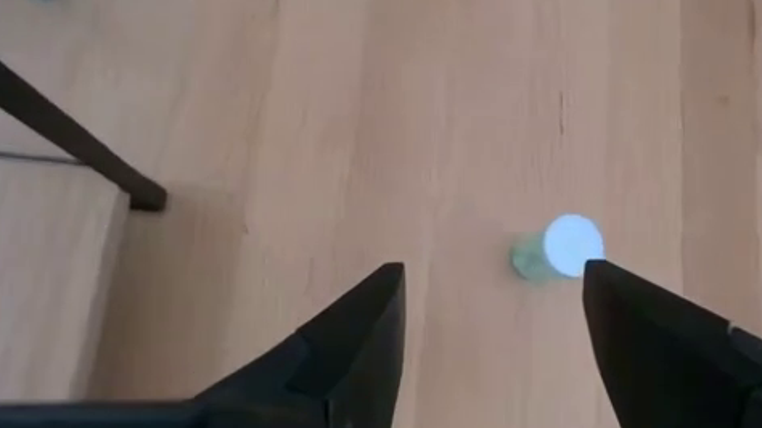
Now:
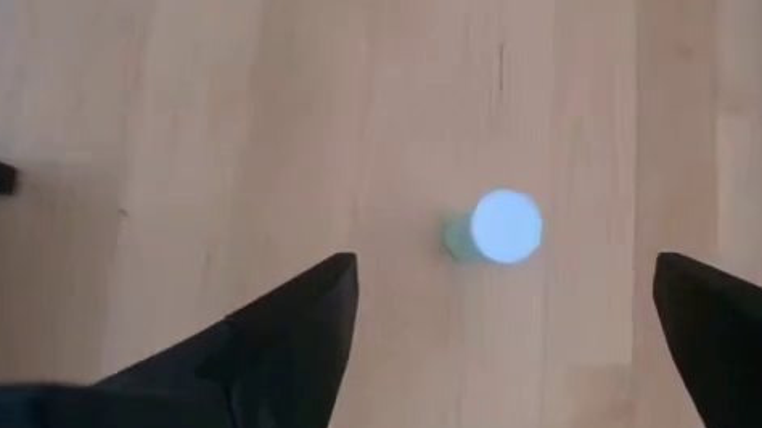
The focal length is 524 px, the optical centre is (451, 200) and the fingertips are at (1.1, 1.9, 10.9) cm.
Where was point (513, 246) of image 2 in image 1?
[578, 263]
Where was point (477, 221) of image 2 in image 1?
[548, 240]
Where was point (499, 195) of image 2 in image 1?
[567, 218]
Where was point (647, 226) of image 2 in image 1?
[693, 251]
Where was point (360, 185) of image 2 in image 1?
[442, 210]
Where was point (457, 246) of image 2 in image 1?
[523, 265]
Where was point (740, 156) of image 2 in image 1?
out of view
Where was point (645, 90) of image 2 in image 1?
[690, 132]
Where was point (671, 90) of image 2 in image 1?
[713, 133]
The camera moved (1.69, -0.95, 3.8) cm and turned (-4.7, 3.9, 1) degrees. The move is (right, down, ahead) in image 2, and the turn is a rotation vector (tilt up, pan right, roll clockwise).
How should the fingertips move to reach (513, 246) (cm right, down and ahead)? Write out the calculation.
Same point in image 1: (578, 263)
Lens distortion: small
Corrected for the turn = (578, 263) rotated by (4.7, -3.9, -1) degrees = (541, 217)
Disparity in y = 217 - 246 = -29 px
Pixels from centre = 217 - 200 = 17 px
Depth = (focal length · move down - pixels from centre · move ahead) / disparity = (524 · (-0.95) - 17 · 3.8) / (-29) = (-497.8 - 64.6) / (-29) = -562.4 / (-29) = 19.4 cm
Right of the camera = (x - centre x) · depth / focal length = (513 - 451) · 19.4 / 524 = 2.3 cm
Down from the camera = (y - centre y) · depth / focal length = (246 - 200) · 19.4 / 524 = 1.7 cm
Offset = (right, down, depth) - fingertips = (2.3, 1.7, 19.4) - (1.1, 1.9, 10.9) = (1.2, -0.2, 8.5) cm
If I closed now, would that point be between the fingertips? no
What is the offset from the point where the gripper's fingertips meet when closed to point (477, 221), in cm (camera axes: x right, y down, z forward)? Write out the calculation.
Same point in image 1: (548, 240)
Lens distortion: small
Corrected for the turn = (548, 240) rotated by (4.7, -3.9, -1) degrees = (512, 195)
Disparity in x = 512 - 477 = 35 px
Pixels from centre = 512 - 451 = 61 px
Depth = (focal length · move right - pixels from centre · move ahead) / disparity = (524 · 1.69 - 61 · 3.8) / 35 = (885.56 - 231.8) / 35 = 653.76 / 35 = 18.7 cm
Right of the camera = (x - centre x) · depth / focal length = (477 - 451) · 18.7 / 524 = 0.9 cm
Down from the camera = (y - centre y) · depth / focal length = (221 - 200) · 18.7 / 524 = 0.7 cm
Offset = (right, down, depth) - fingertips = (0.9, 0.7, 18.7) - (1.1, 1.9, 10.9) = (-0.2, -1.2, 7.8) cm
If I closed now, would that point be between the fingertips? no
